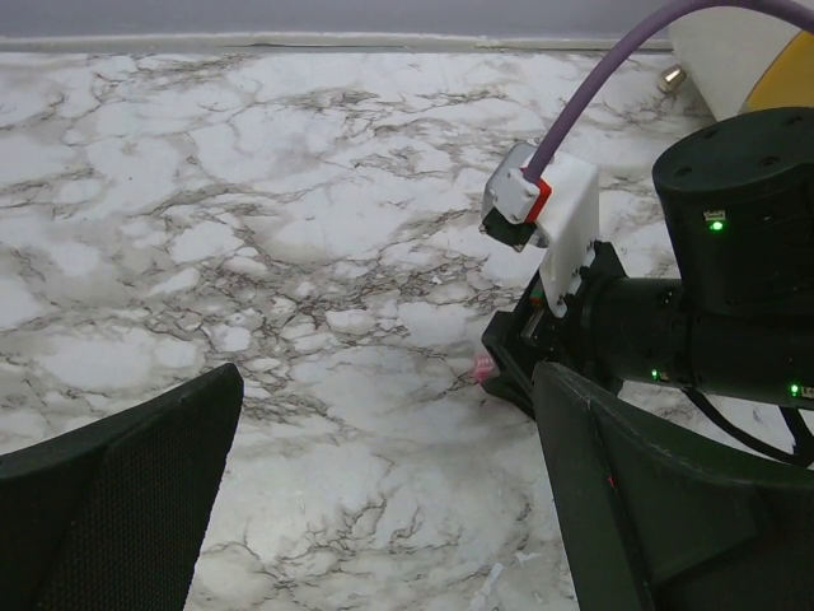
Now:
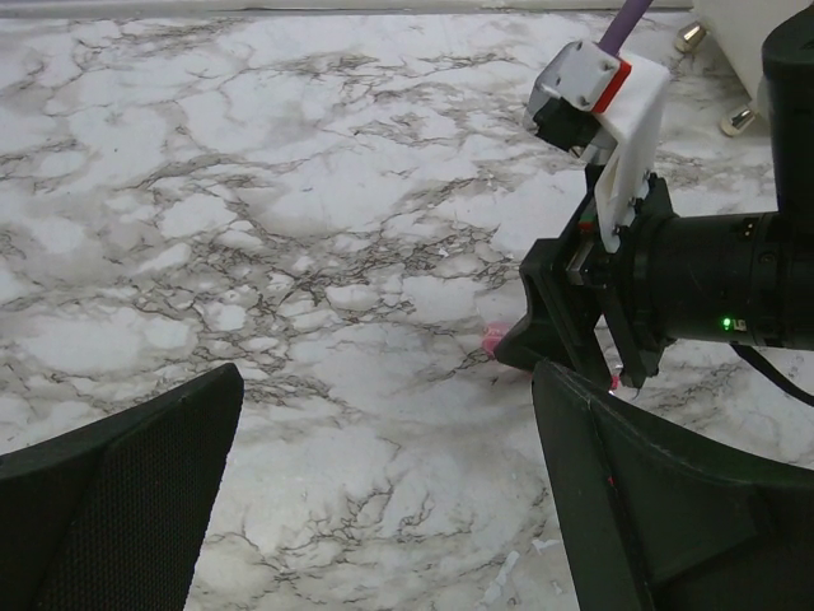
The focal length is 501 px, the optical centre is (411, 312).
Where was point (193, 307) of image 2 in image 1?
[201, 328]
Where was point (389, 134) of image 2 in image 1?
[388, 166]
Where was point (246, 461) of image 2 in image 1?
[248, 475]
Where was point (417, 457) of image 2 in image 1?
[409, 473]
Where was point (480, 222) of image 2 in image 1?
[471, 251]
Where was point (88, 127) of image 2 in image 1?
[104, 157]
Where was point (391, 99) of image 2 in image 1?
[389, 134]
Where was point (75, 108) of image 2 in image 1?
[93, 138]
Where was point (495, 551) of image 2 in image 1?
[481, 563]
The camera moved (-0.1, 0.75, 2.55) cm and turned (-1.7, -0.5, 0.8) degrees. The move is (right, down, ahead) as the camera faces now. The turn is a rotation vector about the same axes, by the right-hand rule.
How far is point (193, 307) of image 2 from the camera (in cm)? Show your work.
Same point in image 1: (201, 328)
Lens distortion: small
Corrected for the turn = (201, 328) rotated by (1.7, 0.5, -0.8) degrees = (206, 316)
Parallax in x = 206 − 193 = 13 px
Pixels from centre = 206 − 411 = -205 px
Depth = (focal length × move right − pixels from centre × move ahead) ÷ parallax = (501 × (-0.1) − (-205) × 2.55) ÷ 13 = (-50.1 − (-522.75)) ÷ 13 = 472.65 ÷ 13 = 36.4 cm
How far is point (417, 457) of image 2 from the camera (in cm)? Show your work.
Same point in image 1: (409, 473)
Lens distortion: small
Corrected for the turn = (409, 473) rotated by (1.7, 0.5, -0.8) degrees = (415, 457)
Parallax in x = 415 − 417 = -2 px, too small to triangulate
Depth by eye ≈ 33.4 cm
